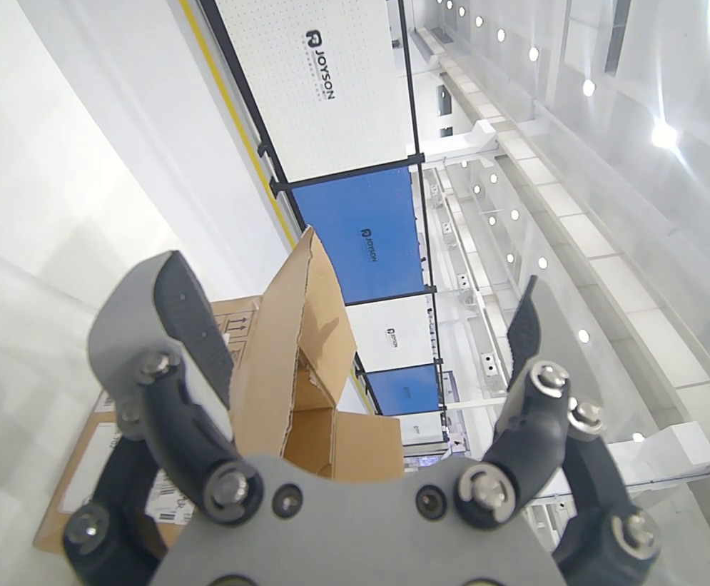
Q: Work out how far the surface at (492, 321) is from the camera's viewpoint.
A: Around 23.1 ft.
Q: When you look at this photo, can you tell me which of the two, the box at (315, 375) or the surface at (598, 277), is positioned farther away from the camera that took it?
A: The surface at (598, 277), it's more distant.
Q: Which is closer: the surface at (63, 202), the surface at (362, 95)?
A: Should be the surface at (63, 202).
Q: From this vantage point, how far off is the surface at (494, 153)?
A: Approximately 21.8 ft.
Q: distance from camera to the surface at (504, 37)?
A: About 20.2 ft.
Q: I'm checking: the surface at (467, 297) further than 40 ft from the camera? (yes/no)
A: No.
